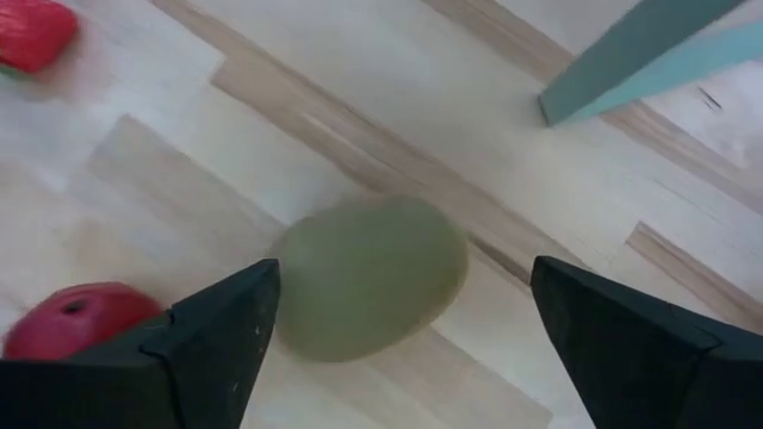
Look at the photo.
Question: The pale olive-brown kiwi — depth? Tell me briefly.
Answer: Seen from the camera, the pale olive-brown kiwi lies at a depth of 5.1 inches.

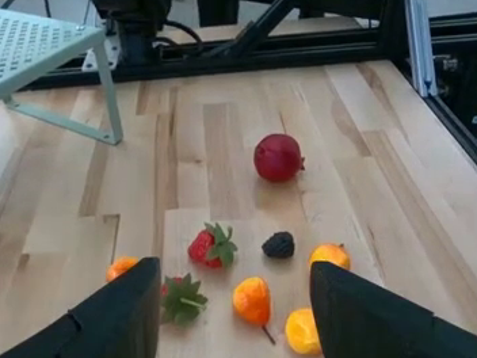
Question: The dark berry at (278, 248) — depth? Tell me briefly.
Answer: Seen from the camera, the dark berry at (278, 248) lies at a depth of 14.3 inches.

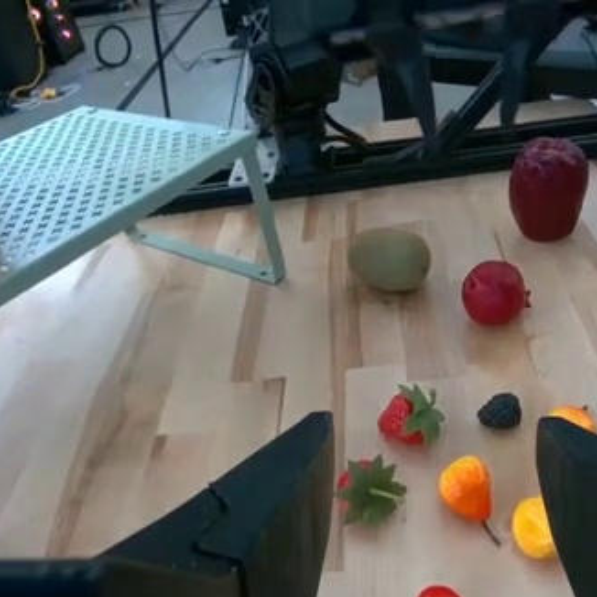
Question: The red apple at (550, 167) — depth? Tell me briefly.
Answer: Seen from the camera, the red apple at (550, 167) lies at a depth of 18.9 inches.

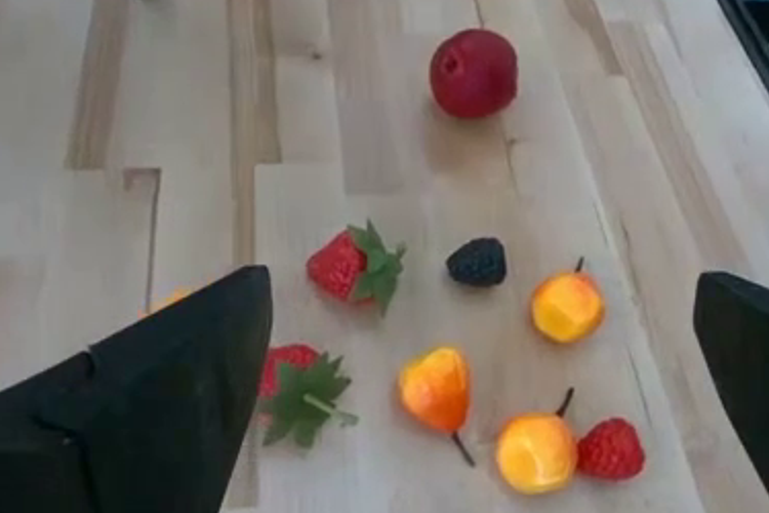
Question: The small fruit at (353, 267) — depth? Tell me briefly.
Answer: Seen from the camera, the small fruit at (353, 267) lies at a depth of 10.9 inches.

